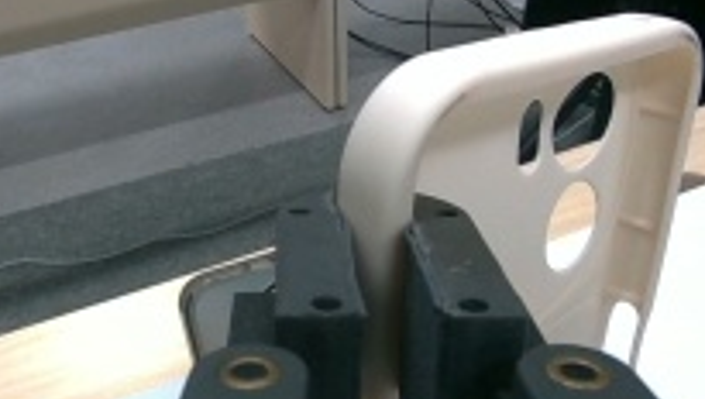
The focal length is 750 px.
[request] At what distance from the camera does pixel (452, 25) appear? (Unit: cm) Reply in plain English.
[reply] It's about 221 centimeters away.
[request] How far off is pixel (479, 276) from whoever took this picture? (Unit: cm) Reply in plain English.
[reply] I'd estimate 8 centimeters.
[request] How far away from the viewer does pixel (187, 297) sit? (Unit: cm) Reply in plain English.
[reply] The camera is 22 centimeters from pixel (187, 297).
